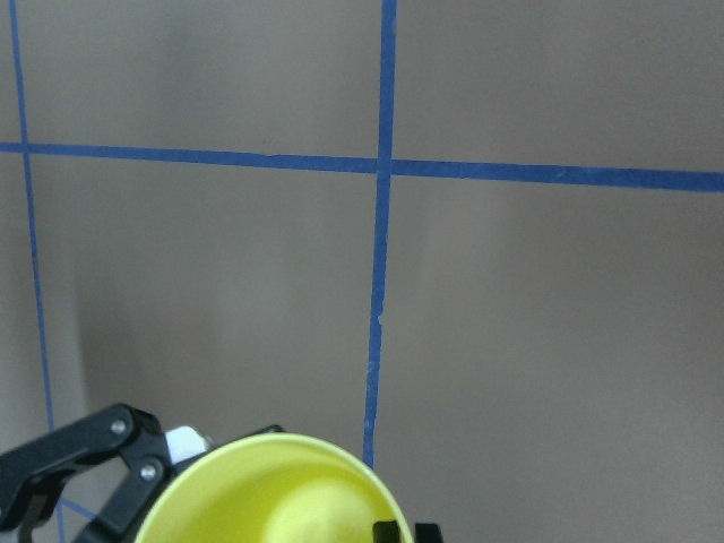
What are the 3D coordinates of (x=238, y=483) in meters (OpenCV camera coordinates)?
(-0.044, 0.075, 0.183)

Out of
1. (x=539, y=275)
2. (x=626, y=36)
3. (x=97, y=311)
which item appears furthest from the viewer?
(x=97, y=311)

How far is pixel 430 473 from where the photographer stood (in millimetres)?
363

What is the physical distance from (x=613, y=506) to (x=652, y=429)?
5.5 cm

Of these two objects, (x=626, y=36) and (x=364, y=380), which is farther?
(x=364, y=380)

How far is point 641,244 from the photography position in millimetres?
278

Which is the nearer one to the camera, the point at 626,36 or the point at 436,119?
the point at 626,36

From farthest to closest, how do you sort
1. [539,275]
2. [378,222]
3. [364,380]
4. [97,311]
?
1. [97,311]
2. [364,380]
3. [378,222]
4. [539,275]

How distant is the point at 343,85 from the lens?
1.130 feet

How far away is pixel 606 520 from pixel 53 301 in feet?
1.75

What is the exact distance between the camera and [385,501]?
164 mm

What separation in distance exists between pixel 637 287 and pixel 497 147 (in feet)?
0.36

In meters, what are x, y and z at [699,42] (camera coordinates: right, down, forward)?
(0.164, -0.110, 0.252)

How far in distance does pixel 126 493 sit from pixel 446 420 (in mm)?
202

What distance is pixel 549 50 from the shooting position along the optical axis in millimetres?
283

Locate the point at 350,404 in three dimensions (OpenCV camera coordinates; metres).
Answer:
(-0.009, 0.100, 0.386)

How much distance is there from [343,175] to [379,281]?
0.249ft

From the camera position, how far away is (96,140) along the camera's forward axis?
18.42 inches

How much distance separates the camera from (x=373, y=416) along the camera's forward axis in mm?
378

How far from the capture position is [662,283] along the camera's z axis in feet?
0.91

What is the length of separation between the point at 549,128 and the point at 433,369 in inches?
6.55

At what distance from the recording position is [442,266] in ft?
1.09

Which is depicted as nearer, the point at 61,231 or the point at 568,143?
the point at 568,143
